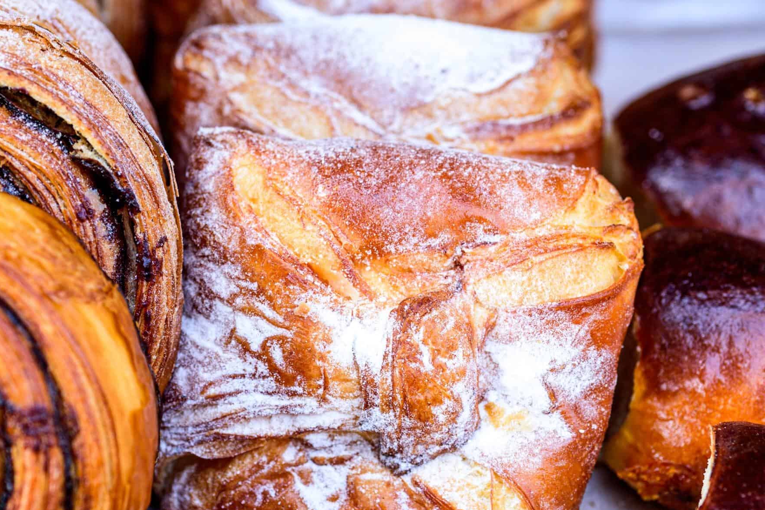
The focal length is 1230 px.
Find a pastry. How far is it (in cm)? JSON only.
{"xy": [389, 85], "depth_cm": 29.9}
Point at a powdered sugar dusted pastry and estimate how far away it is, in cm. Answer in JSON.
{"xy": [393, 355], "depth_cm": 24.2}
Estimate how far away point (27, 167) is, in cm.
23.2
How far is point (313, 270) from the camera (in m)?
0.250
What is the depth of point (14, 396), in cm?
20.4
